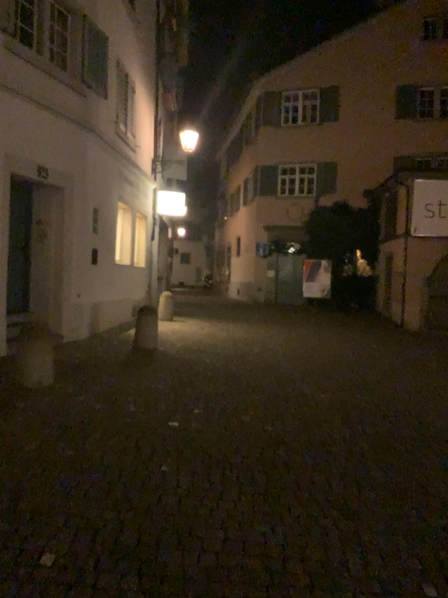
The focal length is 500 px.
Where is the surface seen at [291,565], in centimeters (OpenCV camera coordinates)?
(34, 135, 250)

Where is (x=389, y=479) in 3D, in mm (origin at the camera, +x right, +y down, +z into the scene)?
(1198, 1340, 3615)

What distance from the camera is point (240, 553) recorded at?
8.41ft

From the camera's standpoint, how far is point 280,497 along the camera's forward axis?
10.5ft

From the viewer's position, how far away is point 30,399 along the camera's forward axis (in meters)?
4.68

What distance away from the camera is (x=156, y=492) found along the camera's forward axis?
313 centimetres

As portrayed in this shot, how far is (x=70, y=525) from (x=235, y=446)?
5.31 feet

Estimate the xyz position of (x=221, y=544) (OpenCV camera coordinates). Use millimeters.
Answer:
(-7, 1318, 2633)

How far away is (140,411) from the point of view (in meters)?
4.63

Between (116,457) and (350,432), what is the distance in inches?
84.4

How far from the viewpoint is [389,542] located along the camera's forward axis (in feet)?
9.14

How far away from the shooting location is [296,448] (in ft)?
13.4

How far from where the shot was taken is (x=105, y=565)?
2.39 metres

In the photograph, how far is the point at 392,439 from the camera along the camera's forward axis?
443cm
